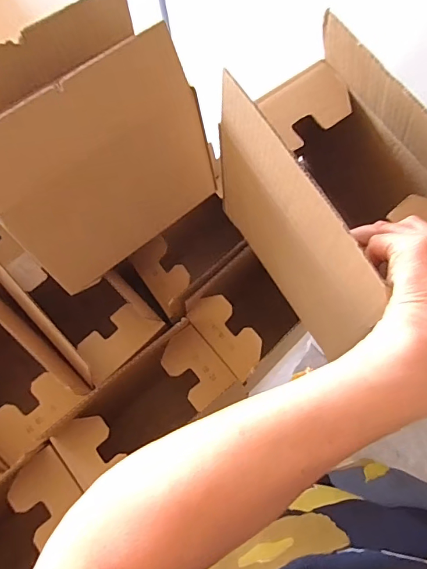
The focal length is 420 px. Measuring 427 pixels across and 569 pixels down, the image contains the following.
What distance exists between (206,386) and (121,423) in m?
0.118

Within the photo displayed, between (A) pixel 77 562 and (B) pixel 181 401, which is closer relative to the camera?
(A) pixel 77 562

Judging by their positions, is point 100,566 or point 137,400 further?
point 137,400

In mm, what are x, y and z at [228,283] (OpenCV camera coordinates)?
(22, -1, 544)

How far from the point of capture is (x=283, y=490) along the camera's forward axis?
0.725 ft

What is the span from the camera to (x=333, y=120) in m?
0.383

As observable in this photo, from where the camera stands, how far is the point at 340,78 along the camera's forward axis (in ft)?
1.303

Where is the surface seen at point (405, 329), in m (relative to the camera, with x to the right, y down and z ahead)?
(0.111, 0.026, 0.233)

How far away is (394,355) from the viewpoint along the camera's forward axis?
226 millimetres

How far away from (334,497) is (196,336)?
267mm

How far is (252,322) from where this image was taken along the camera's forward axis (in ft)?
1.768

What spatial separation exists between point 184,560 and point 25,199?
319 millimetres

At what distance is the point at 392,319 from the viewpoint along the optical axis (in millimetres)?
244

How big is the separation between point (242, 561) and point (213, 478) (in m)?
0.174

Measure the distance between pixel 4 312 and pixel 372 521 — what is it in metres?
0.498

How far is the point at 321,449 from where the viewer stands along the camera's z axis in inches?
8.66

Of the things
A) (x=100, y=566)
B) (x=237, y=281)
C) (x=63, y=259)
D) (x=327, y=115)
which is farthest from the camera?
(x=237, y=281)

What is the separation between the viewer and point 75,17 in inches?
16.75

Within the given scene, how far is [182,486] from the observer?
0.706ft

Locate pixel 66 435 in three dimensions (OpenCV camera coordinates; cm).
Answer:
(-18.2, 19.1, 53.6)

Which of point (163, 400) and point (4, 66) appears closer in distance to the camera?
point (4, 66)

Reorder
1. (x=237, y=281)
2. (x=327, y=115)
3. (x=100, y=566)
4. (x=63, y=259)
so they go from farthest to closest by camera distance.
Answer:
(x=237, y=281), (x=63, y=259), (x=327, y=115), (x=100, y=566)

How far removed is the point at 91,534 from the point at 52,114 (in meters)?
0.323
